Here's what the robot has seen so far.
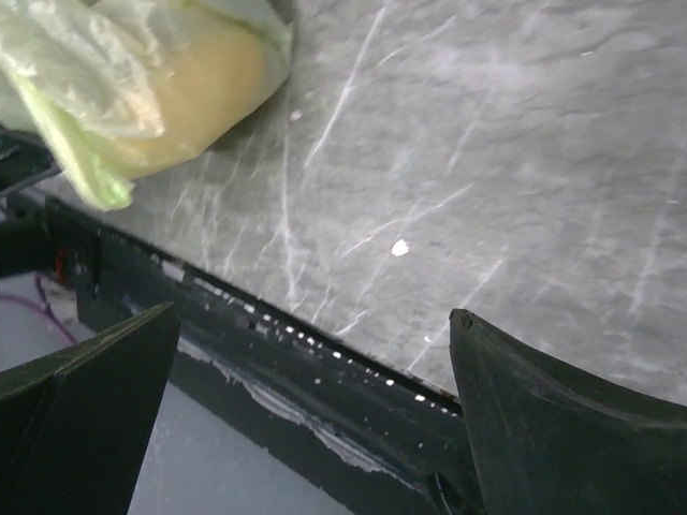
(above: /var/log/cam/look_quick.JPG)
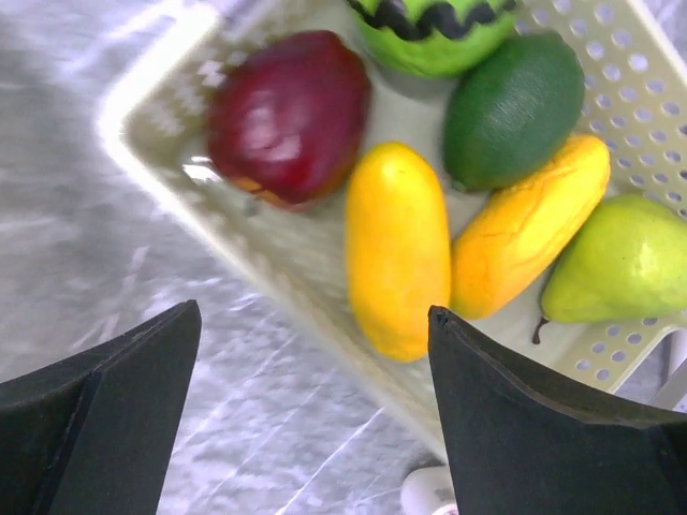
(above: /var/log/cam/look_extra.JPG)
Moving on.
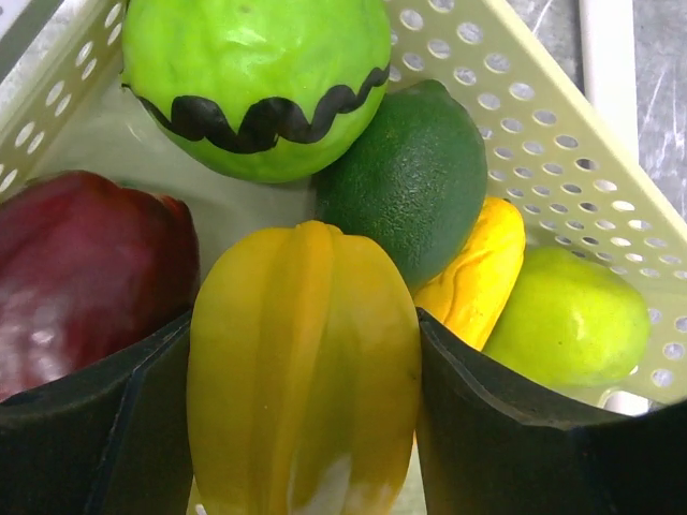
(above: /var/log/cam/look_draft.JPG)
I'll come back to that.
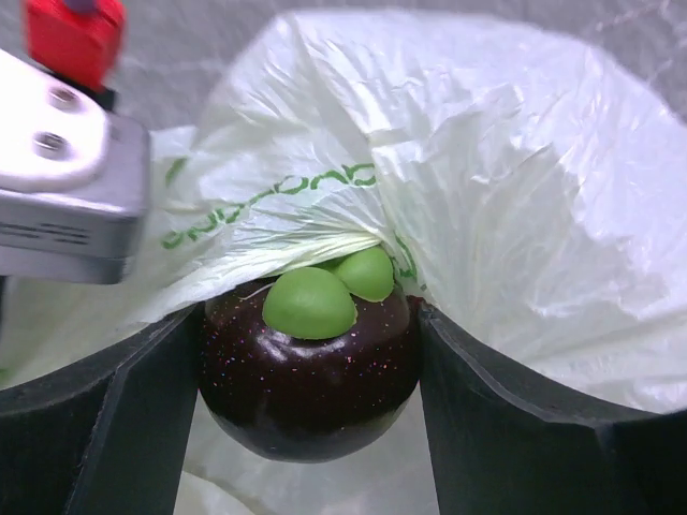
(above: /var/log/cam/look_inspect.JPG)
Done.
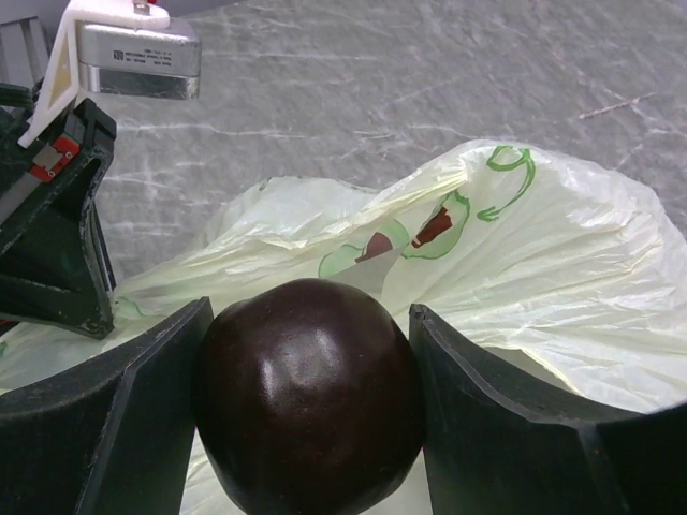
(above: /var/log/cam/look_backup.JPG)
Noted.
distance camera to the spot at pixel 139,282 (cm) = 23.6
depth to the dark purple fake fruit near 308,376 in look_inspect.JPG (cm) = 11.0
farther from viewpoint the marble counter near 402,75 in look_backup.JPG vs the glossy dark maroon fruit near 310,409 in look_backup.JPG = marble counter
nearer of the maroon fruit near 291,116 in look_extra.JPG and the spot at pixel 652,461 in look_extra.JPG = spot at pixel 652,461 in look_extra.JPG
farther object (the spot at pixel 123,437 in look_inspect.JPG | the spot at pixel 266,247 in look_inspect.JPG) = spot at pixel 266,247 in look_inspect.JPG
